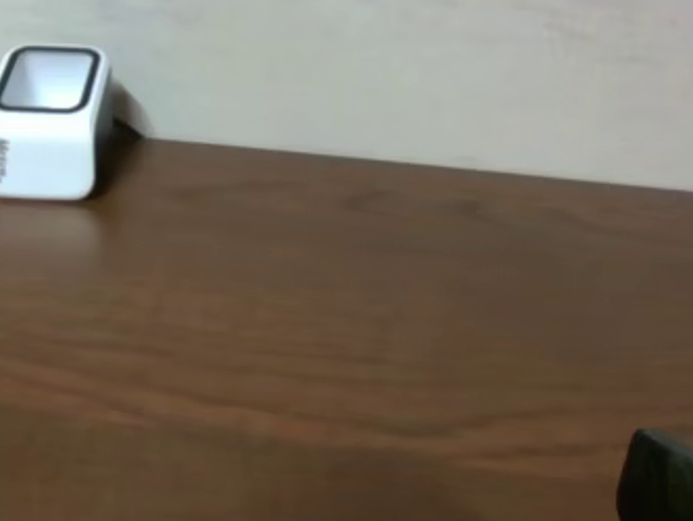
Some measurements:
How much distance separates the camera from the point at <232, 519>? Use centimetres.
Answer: 27.7 cm.
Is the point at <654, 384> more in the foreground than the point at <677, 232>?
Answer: Yes.
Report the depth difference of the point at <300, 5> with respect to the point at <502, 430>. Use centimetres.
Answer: 19.8 cm.
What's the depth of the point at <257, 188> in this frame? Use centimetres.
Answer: 53.7 cm.
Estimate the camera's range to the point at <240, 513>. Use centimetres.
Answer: 28.0 cm.
